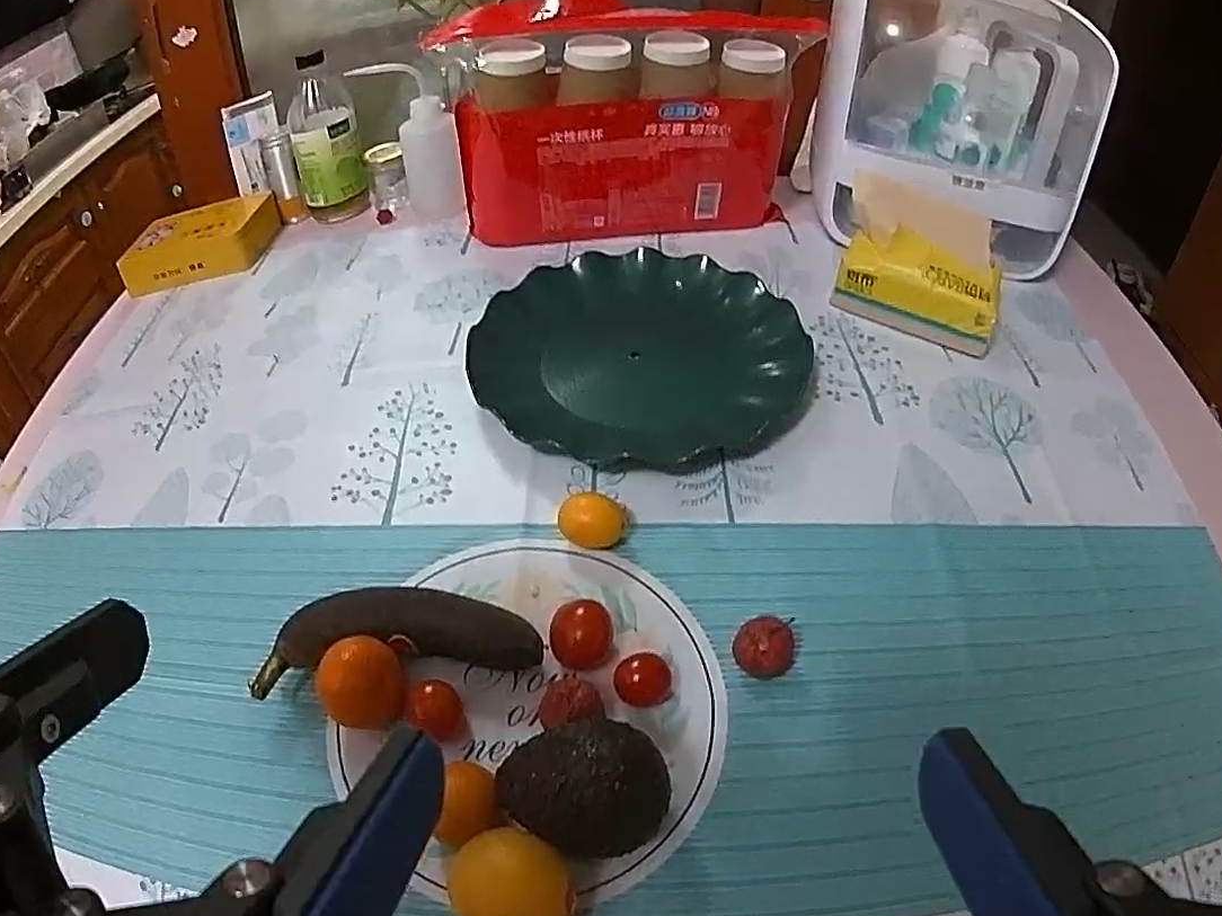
**Which side of the frame should the arm head for if it wants to avoid the dark banana: left or right?
[A] right
[B] left**
[A] right

**If tape were laid horizontally from the left edge of the picture, which would it reach only using more tape, the dark banana or the red fruit located at column 764, row 646?
[A] the dark banana
[B] the red fruit**
[B] the red fruit

**Turn the picture a quarter turn clockwise: would the large orange located at column 511, row 888 be above or below the red fruit located at column 764, row 646?
[A] below
[B] above**
[B] above

